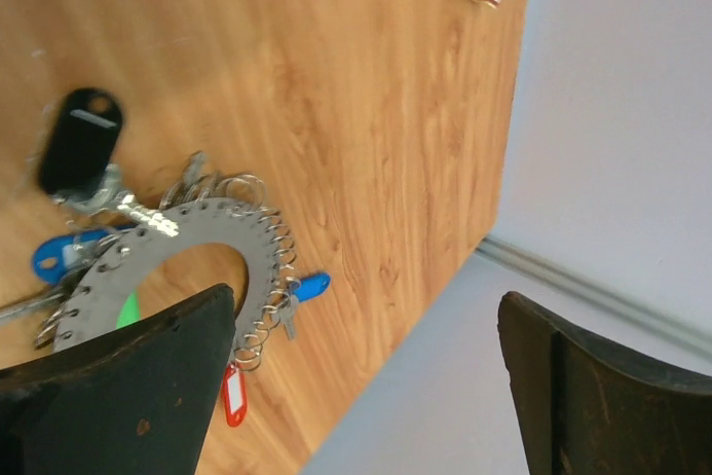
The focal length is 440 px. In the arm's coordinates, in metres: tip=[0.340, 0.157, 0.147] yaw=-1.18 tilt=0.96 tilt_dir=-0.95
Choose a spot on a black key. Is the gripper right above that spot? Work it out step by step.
Black key: pixel (79, 137)
Spot straight below the gripper: (149, 180)
Error right in the image: about -0.021 m
Error up in the image: about 0.033 m
Image right, in the arm's axes = (cos(yaw), sin(yaw)) = (cos(-1.18), sin(-1.18)) = (0.381, -0.925)
Image up, in the arm's axes = (-sin(yaw), cos(yaw)) = (0.925, 0.381)
Move = error right * image right + error up * image up = -0.021 * (0.381, -0.925) + 0.033 * (0.925, 0.381) = (0.023, 0.032) m
New position = tip + move = (0.340, 0.157) + (0.023, 0.032) = (0.363, 0.189) m
Length of the move = sqrt(0.023^2 + 0.032^2) = 0.039 m
Lined up (within 0.02 m)? 0.039 >= 0.02, so no
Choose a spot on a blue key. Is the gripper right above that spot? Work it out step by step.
Blue key: pixel (305, 287)
Spot straight below the gripper: (149, 180)
Error right in the image: about 0.080 m
Error up in the image: about -0.138 m
Image right, in the arm's axes = (cos(yaw), sin(yaw)) = (cos(-1.18), sin(-1.18)) = (0.381, -0.925)
Image up, in the arm's axes = (-sin(yaw), cos(yaw)) = (0.925, 0.381)
Move = error right * image right + error up * image up = 0.080 * (0.381, -0.925) + (-0.138) * (0.925, 0.381) = (-0.097, -0.127) m
New position = tip + move = (0.340, 0.157) + (-0.097, -0.127) = (0.243, 0.030) m
Length of the move = sqrt((-0.097)^2 + (-0.127)^2) = 0.160 m
Lined up (within 0.02 m)? 0.160 >= 0.02, so no
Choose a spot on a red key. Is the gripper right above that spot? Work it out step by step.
Red key: pixel (231, 393)
Spot straight below the gripper: (149, 180)
Error right in the image: about -0.004 m
Error up in the image: about -0.177 m
Image right, in the arm's axes = (cos(yaw), sin(yaw)) = (cos(-1.18), sin(-1.18)) = (0.381, -0.925)
Image up, in the arm's axes = (-sin(yaw), cos(yaw)) = (0.925, 0.381)
Move = error right * image right + error up * image up = -0.004 * (0.381, -0.925) + (-0.177) * (0.925, 0.381) = (-0.165, -0.064) m
New position = tip + move = (0.340, 0.157) + (-0.165, -0.064) = (0.175, 0.093) m
Length of the move = sqrt((-0.165)^2 + (-0.064)^2) = 0.177 m
Lined up (within 0.02 m)? 0.177 >= 0.02, so no
